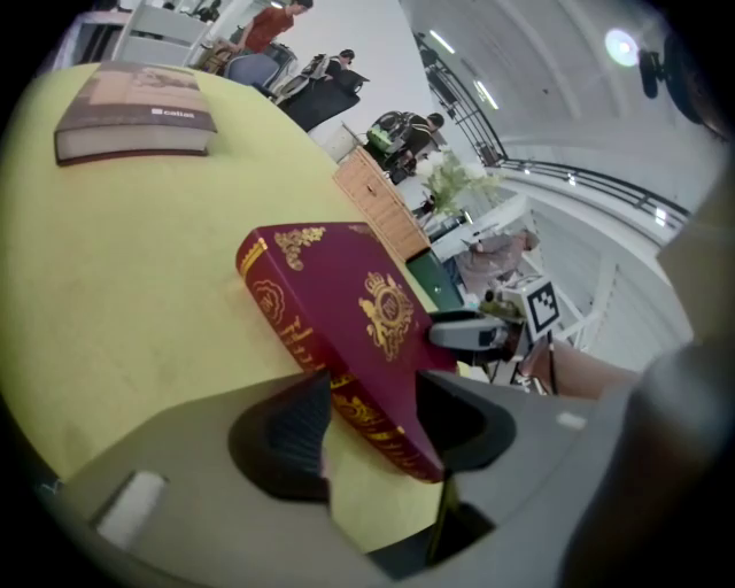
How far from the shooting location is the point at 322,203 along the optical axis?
28.2cm

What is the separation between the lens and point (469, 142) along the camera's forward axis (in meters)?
3.223

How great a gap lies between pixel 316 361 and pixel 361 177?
0.413 m

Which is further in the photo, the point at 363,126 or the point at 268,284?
the point at 363,126

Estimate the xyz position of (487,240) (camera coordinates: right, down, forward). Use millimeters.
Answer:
(1076, -411, 1374)

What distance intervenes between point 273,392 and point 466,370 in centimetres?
66.3

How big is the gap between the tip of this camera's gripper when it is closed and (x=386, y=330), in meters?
0.039

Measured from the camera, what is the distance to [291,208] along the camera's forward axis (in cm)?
20.8

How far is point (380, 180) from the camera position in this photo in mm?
375

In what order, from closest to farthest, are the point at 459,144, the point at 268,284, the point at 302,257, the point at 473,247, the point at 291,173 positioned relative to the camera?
the point at 268,284 → the point at 302,257 → the point at 291,173 → the point at 473,247 → the point at 459,144

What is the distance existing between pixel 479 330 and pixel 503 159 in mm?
5982

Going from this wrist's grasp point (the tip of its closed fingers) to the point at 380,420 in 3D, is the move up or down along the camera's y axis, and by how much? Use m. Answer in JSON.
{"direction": "down", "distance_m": 0.044}

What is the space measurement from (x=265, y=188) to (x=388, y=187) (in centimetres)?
28.7

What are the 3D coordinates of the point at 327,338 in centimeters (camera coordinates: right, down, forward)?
(-2.5, 3.2, 10.1)

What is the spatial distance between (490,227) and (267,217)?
3052 millimetres

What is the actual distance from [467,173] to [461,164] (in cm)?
3.6

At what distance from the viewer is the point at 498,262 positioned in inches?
53.37

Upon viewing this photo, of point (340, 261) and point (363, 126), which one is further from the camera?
point (363, 126)

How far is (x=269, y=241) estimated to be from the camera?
0.099m

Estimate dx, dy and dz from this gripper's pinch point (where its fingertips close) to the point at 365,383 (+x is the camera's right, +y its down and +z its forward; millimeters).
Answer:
(-11, 18, 7)

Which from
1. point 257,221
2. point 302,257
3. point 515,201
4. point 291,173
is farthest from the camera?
point 515,201

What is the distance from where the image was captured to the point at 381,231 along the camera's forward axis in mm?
446

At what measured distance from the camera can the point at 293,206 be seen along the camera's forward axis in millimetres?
215

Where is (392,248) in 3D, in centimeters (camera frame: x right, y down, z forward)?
(6.2, -10.2, 46.6)

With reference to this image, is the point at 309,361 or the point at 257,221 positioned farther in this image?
the point at 257,221

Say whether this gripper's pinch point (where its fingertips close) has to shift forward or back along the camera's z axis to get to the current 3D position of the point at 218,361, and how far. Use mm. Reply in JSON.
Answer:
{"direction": "back", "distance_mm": 29}

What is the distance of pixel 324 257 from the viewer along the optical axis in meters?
0.127
